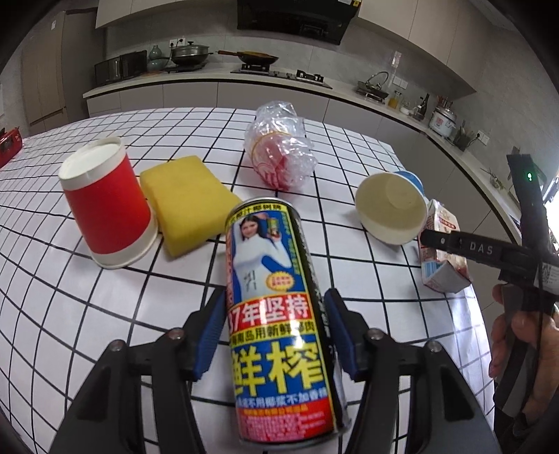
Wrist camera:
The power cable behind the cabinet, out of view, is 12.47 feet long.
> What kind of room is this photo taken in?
It is taken in a kitchen.
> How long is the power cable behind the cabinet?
The power cable is 12.47 feet long.
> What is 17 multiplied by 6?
17 multiplied by 6 is 102.
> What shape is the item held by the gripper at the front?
It is a tall cylinder.
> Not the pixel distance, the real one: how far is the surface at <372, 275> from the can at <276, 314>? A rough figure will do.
11 cm
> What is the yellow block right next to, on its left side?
A red and white cup-like container
